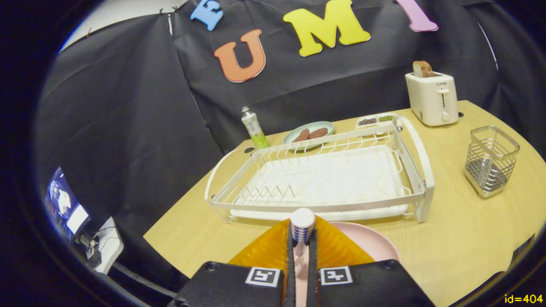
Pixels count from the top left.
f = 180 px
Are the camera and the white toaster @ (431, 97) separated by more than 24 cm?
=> Yes
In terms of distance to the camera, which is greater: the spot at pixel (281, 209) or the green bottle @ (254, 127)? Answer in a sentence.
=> Of the spot at pixel (281, 209) and the green bottle @ (254, 127), the more remote from the camera is the green bottle @ (254, 127).
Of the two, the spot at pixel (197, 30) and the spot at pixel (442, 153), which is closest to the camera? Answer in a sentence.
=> Comparing how far the spot at pixel (197, 30) and the spot at pixel (442, 153) are from the camera, the nearer is the spot at pixel (442, 153).
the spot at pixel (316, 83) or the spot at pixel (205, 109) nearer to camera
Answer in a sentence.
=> Of the spot at pixel (316, 83) and the spot at pixel (205, 109), the lower depth value goes to the spot at pixel (316, 83).
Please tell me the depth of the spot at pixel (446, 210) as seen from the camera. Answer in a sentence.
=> The estimated depth of the spot at pixel (446, 210) from the camera is 15.5 cm.
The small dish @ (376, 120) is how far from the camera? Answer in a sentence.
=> From the viewpoint of this photo, the small dish @ (376, 120) is 57.4 cm away.
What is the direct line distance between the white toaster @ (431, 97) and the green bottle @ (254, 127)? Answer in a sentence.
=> Between the white toaster @ (431, 97) and the green bottle @ (254, 127), the distance is 60.8 cm.
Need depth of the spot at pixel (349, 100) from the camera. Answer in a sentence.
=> As far as I can tell, the spot at pixel (349, 100) is 71.6 cm from the camera.
